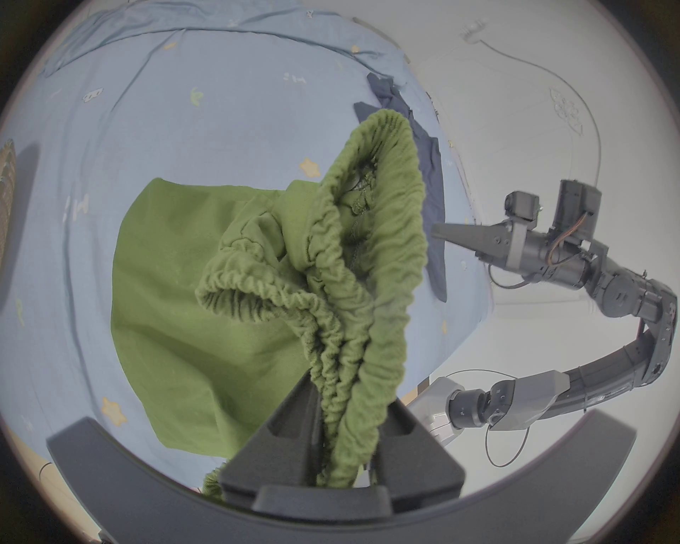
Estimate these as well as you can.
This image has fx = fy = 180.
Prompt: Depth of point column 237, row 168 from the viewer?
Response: Roughly 201 mm

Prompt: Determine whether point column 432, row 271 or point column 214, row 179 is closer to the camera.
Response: Point column 214, row 179

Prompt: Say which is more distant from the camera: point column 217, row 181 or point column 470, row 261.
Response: Point column 470, row 261

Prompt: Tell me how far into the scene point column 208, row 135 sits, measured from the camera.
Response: Roughly 179 mm

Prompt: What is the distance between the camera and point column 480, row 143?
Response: Roughly 556 mm

